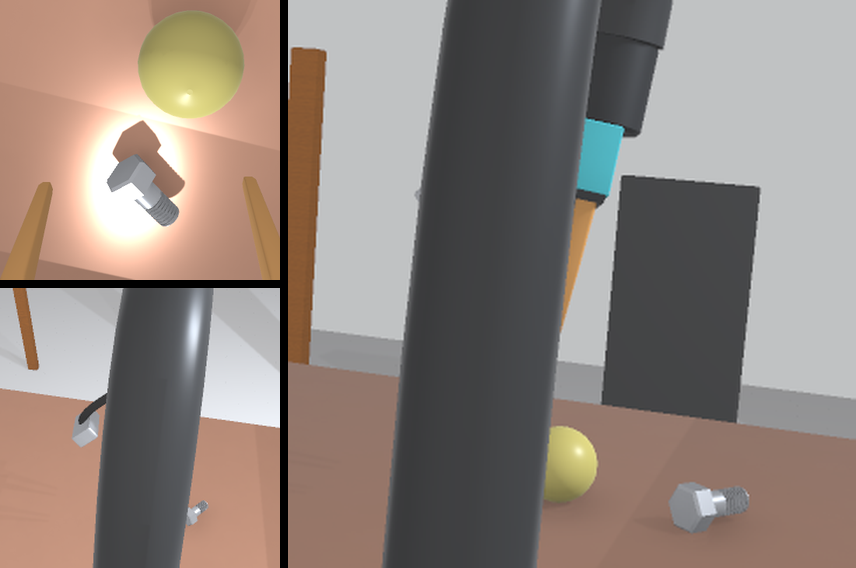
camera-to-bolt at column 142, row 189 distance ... 25.7 cm
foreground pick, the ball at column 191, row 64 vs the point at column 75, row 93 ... The ball at column 191, row 64
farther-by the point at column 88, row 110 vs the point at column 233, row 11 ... 5.2 cm
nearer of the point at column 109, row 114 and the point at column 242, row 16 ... The point at column 242, row 16
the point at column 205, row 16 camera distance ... 17.9 cm
